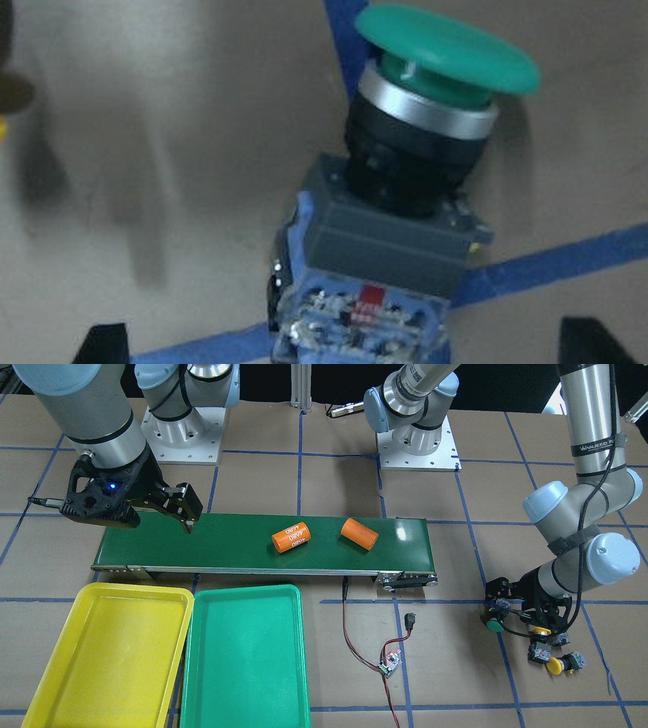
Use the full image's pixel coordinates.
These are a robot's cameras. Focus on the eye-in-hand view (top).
left or right to line up w/ the green button at (x=410, y=205)? -> right
Up or down from the gripper's aim in the wrist cam: how far to the green button at (x=410, y=205)? -> up: 3.3 centimeters
